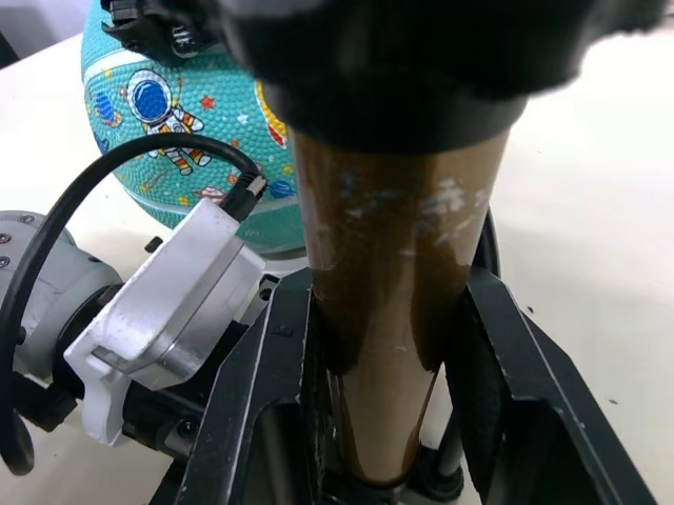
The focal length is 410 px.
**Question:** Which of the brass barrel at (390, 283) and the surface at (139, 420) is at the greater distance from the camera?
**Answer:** The more distant is the surface at (139, 420).

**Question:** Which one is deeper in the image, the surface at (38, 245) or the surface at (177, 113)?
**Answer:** The surface at (177, 113) is farther.

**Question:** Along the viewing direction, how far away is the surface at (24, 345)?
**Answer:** That's 13.4 centimetres.

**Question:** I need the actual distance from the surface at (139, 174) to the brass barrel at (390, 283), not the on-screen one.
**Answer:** Looks like 14.9 centimetres.

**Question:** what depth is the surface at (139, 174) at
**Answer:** Its depth is about 17.2 centimetres.

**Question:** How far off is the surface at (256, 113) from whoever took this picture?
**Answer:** The depth is 15.0 centimetres.

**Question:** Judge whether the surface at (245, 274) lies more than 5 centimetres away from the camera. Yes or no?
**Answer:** Yes

